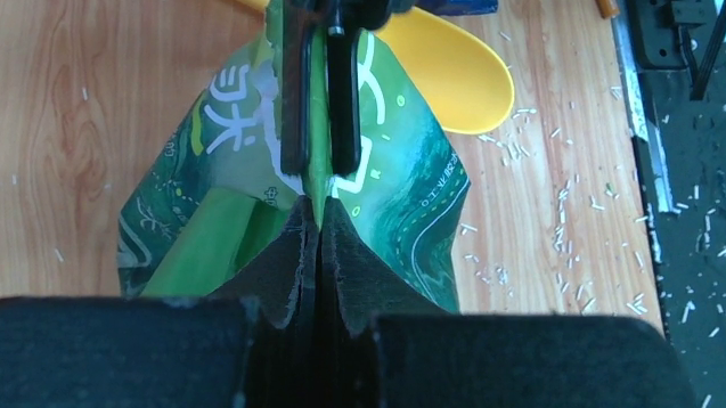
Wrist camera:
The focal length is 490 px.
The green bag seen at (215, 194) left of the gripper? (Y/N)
Y
